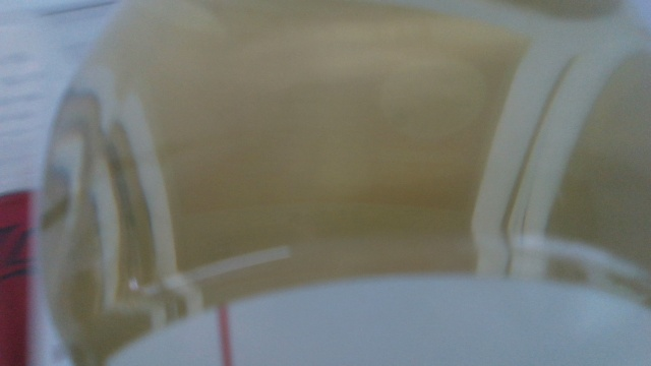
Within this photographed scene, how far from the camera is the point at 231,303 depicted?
0.253 metres

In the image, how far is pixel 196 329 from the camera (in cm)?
9.1

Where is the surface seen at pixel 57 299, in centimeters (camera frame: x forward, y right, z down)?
(27.6, -15.9, 7.0)

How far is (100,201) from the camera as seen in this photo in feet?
0.939

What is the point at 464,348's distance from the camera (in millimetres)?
101

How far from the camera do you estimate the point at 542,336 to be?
81 mm

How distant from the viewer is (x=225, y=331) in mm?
110

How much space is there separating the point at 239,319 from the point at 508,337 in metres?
0.196

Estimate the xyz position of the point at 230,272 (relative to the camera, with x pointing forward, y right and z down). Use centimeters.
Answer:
(26.9, -5.5, 5.3)

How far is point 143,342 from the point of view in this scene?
0.275 ft

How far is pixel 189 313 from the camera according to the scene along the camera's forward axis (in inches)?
3.69

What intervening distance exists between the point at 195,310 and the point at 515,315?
63 mm

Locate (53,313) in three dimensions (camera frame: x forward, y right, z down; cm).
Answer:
(27.0, -15.8, 7.7)

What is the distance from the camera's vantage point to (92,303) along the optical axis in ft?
0.895
